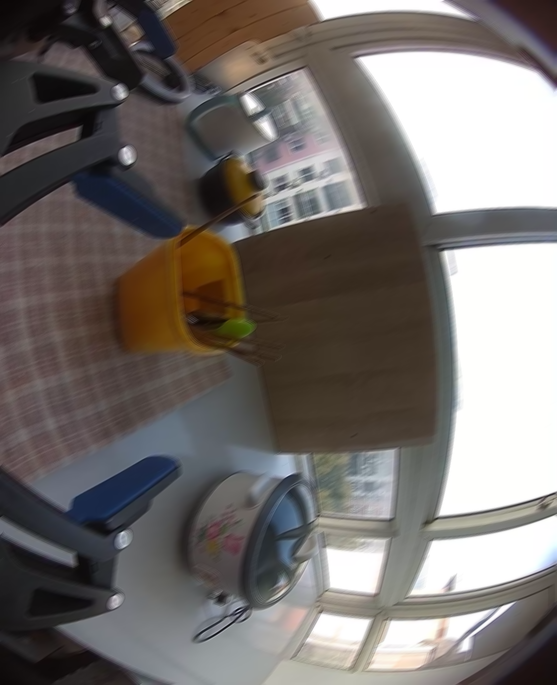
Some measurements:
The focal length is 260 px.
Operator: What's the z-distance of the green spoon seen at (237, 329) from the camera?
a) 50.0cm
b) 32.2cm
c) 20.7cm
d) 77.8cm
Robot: b
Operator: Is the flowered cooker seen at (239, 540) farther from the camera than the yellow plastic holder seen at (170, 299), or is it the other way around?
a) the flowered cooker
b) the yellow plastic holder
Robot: a
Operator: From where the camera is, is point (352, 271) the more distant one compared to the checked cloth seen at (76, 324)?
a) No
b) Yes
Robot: b
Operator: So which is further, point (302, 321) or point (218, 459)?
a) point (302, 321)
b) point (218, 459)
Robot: a
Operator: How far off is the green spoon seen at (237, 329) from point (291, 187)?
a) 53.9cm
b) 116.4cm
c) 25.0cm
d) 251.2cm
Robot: a
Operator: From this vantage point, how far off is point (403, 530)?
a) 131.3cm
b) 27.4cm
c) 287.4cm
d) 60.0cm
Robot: d
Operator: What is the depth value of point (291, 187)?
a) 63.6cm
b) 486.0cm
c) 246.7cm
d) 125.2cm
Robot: a
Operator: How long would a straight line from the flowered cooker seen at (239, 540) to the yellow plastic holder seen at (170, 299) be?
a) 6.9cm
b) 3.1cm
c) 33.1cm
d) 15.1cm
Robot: c
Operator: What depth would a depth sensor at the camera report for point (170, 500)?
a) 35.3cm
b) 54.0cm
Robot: a
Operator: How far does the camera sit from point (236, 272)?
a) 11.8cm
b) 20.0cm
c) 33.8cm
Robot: c
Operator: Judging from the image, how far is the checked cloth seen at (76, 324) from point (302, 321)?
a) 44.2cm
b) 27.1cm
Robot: a
